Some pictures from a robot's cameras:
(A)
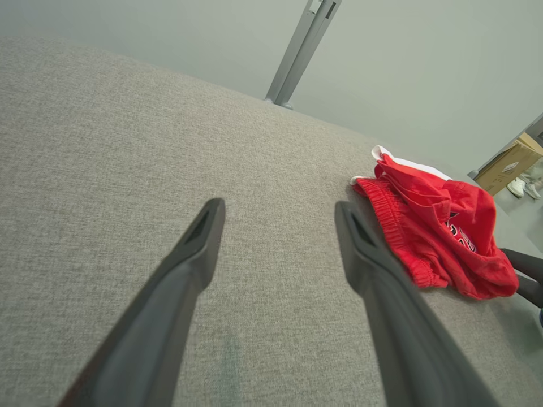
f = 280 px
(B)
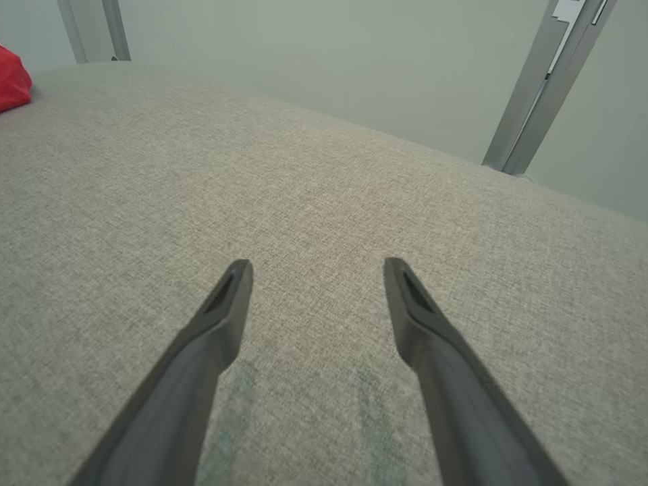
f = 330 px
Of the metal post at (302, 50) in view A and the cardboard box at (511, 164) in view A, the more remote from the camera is the cardboard box.
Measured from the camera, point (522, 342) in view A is 26.5 cm away.
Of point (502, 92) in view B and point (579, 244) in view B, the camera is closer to point (579, 244) in view B.
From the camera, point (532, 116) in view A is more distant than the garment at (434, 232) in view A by 63.6 cm.
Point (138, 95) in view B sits 32.0 cm from the camera.
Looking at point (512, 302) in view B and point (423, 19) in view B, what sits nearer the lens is point (512, 302) in view B.
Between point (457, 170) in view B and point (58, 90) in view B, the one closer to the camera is point (457, 170) in view B.
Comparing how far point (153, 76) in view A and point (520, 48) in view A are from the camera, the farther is point (520, 48) in view A.
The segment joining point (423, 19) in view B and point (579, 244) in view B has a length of 43.9 cm.
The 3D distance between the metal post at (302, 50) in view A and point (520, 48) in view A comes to 61.0 cm.
